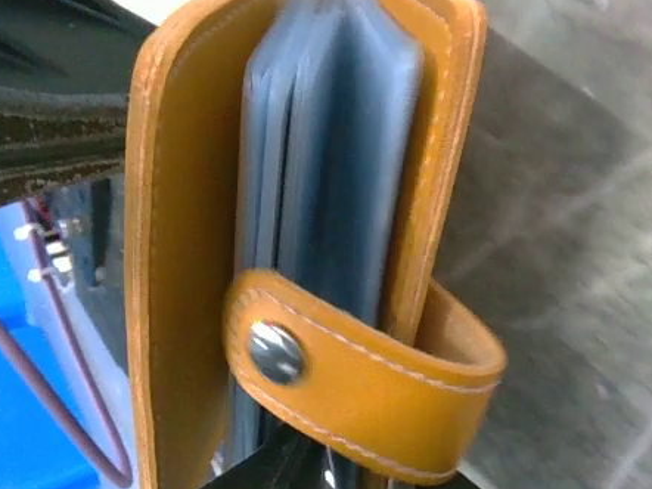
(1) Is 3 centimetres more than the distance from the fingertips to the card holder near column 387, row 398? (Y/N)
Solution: N
